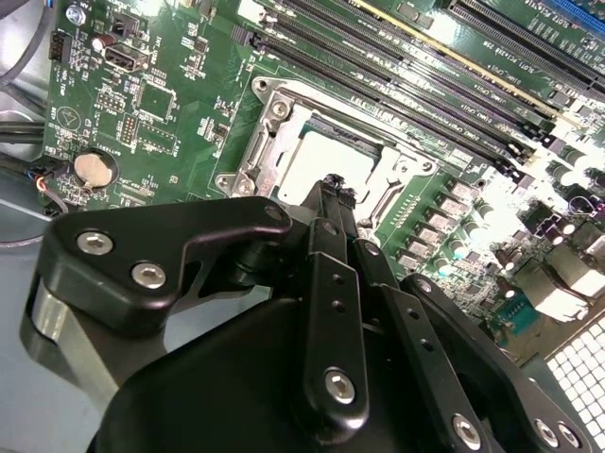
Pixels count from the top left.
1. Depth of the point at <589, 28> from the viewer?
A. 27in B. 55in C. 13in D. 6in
D.
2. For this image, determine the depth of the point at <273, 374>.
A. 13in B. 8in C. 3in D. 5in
C.
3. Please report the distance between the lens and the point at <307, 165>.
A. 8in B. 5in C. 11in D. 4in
A.
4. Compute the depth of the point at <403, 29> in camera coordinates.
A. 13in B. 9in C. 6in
C.
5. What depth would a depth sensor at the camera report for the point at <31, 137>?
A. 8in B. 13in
A.
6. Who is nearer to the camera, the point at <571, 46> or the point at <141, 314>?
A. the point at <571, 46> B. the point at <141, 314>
B.
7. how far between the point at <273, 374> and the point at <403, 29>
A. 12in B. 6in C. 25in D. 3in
B.
